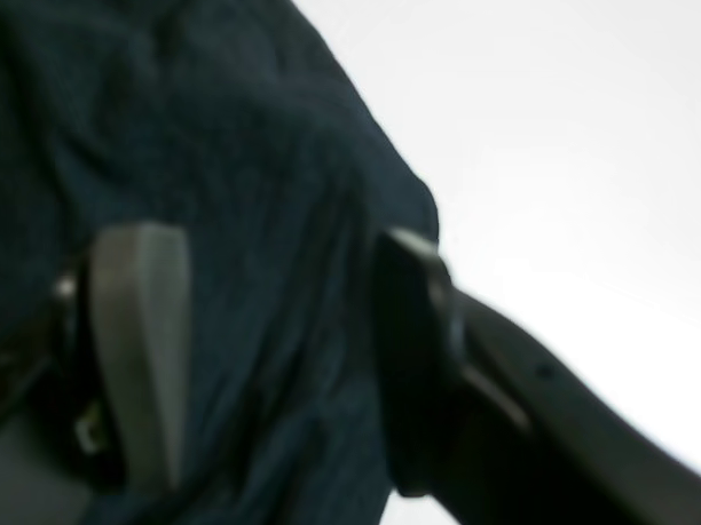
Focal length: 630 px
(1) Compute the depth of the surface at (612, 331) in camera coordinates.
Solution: 21.6 cm or so.
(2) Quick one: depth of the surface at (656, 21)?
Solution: About 25.9 cm from the camera.
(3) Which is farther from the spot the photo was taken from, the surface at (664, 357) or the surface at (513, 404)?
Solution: Looks like the surface at (664, 357).
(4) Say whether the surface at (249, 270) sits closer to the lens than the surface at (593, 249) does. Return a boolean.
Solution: true
